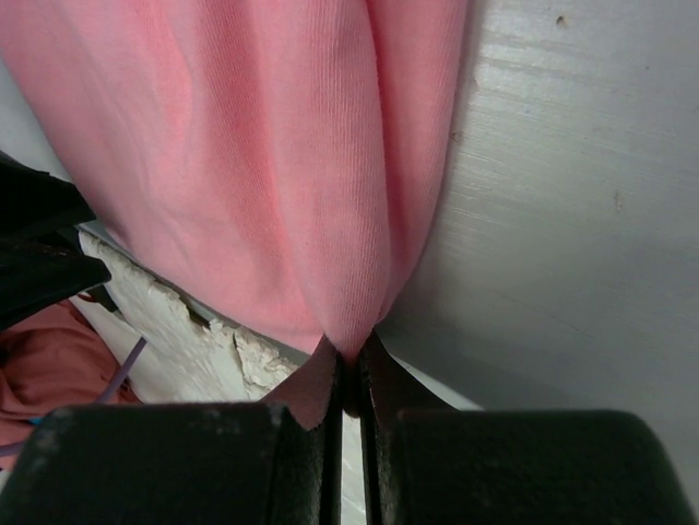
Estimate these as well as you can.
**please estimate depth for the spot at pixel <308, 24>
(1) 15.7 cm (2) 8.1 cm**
2

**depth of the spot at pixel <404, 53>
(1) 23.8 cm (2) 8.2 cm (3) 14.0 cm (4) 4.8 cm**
2

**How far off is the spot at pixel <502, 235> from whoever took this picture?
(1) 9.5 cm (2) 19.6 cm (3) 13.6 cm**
1

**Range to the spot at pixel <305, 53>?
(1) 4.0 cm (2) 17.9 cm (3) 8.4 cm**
3

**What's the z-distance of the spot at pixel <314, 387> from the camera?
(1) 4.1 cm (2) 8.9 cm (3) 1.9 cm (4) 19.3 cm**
2

